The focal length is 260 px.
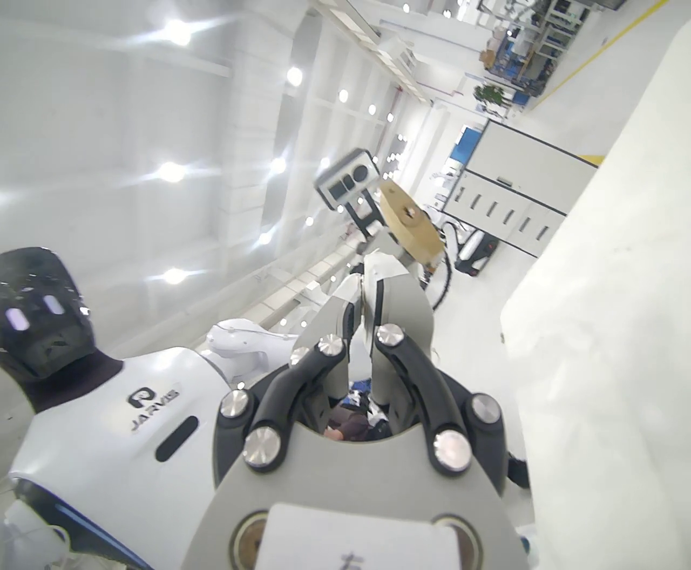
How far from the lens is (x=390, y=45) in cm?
460.0

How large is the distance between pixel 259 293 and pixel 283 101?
3.521 meters

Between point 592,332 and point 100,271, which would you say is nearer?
point 592,332

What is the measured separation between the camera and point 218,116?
120.40 inches

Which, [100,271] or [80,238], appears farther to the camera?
[100,271]

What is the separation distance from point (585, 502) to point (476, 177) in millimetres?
2270

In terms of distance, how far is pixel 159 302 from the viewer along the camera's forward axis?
11.560ft

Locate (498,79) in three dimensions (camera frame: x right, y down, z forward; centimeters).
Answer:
(303.7, -393.0, 492.8)

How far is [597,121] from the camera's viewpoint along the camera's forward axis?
7.407ft

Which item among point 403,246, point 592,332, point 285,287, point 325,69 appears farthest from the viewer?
point 285,287

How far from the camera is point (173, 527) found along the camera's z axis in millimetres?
301

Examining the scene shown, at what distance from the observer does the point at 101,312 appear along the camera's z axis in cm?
287.9

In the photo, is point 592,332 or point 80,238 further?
point 80,238

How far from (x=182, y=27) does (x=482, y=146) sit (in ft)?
10.180

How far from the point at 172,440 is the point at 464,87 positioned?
7.578 meters

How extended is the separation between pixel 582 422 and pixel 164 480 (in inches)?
20.38

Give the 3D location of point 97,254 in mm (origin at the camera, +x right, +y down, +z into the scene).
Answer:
(-2752, -203, 2609)

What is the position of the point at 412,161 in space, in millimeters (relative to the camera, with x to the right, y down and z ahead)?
(1649, -2879, 6542)

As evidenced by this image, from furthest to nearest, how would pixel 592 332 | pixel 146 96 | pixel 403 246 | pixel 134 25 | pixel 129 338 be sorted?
1. pixel 129 338
2. pixel 146 96
3. pixel 134 25
4. pixel 592 332
5. pixel 403 246

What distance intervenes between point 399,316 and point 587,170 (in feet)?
8.220

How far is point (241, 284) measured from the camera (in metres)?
4.741

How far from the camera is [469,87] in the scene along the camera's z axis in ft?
18.548

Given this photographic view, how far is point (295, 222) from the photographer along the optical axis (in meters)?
5.342
